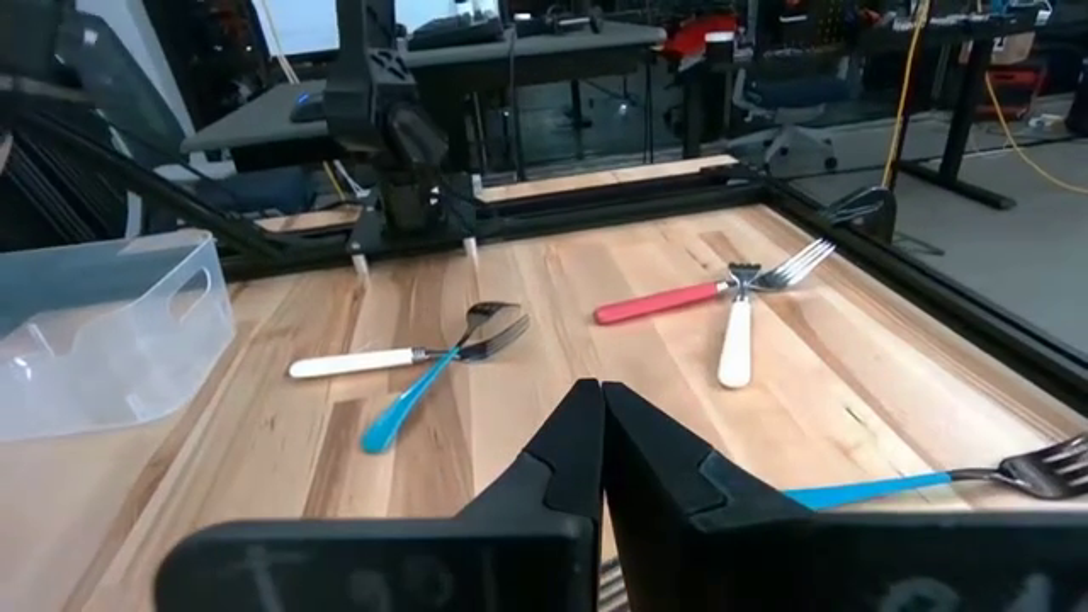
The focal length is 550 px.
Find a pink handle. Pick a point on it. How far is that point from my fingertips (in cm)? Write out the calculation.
Where the fingertips would meet: pixel (606, 401), depth: about 10.9 cm
Pink handle: pixel (674, 298), depth: about 41.7 cm
Ahead = object depth - fingertip depth = 41.7 - 10.9 = 30.8 cm
Right of the fingertips: about 8.1 cm
Down from the fingertips: about -2.5 cm
Distance = sqrt(ahead^2 + right^2 + down^2) = sqrt(30.8^2 + 8.1^2 + (-2.5)^2) = 31.9 cm
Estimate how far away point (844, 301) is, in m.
0.401
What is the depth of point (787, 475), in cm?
27.1
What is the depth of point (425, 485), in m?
0.287
